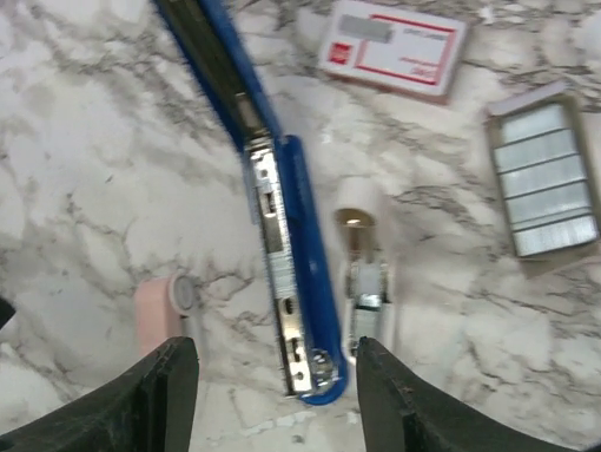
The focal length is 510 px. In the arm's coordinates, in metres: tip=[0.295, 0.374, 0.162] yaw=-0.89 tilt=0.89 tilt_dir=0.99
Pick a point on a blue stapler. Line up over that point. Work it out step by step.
Blue stapler: at (277, 183)
Spot straight below the gripper: (370, 309)
Error right in the picture ≈ -0.045 m
Error up in the picture ≈ 0.066 m
Picture right, in the arm's axes = (cos(yaw), sin(yaw)) = (cos(-0.89), sin(-0.89)) = (0.629, -0.777)
Picture up, in the arm's axes = (-sin(yaw), cos(yaw)) = (0.777, 0.629)
Move = error right × picture right + error up × picture up = -0.045 × (0.629, -0.777) + 0.066 × (0.777, 0.629) = (0.023, 0.076) m
Target = tip + move = (0.295, 0.374) + (0.023, 0.076) = (0.318, 0.450) m
Length of the move = √(0.023² + 0.076²) = 0.079 m
Lined up before the move (within 0.02 m)? 0.079 ≥ 0.02, so no
